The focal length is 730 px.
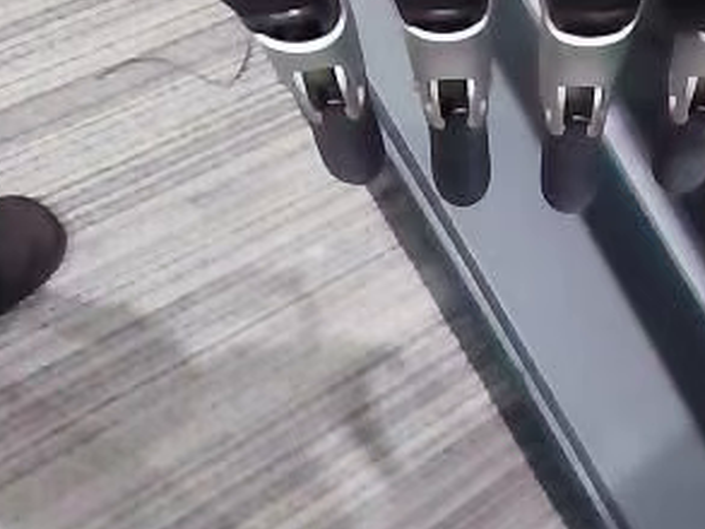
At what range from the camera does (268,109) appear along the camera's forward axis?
64.6cm

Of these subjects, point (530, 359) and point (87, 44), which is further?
point (87, 44)

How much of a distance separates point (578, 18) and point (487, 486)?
21.53 inches

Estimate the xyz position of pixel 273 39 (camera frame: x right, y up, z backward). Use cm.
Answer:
(-1.1, 3.3, -12.4)

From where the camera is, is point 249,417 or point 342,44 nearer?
point 342,44

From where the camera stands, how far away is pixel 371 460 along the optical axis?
0.602 meters

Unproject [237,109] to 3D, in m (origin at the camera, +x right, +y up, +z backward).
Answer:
(-0.084, 0.119, -0.643)

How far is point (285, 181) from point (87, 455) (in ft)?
0.829

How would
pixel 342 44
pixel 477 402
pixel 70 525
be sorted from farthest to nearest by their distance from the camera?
pixel 477 402 > pixel 70 525 > pixel 342 44

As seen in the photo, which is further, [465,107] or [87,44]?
[87,44]

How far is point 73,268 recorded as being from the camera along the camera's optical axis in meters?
0.610

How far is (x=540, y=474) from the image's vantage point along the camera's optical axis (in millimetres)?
613

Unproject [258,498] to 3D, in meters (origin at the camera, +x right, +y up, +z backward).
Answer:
(-0.072, -0.182, -0.588)

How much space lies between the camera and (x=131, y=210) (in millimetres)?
622

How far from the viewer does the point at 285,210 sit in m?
0.634

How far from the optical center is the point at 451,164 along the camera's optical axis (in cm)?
16.5

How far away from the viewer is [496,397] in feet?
2.045

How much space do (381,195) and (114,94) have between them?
0.206m

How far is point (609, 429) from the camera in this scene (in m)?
0.484

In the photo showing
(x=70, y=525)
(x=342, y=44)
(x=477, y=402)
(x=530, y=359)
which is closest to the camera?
(x=342, y=44)

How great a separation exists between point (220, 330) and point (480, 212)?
0.231 metres

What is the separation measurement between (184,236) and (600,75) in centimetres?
51.7

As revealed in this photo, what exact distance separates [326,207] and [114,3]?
0.684 feet
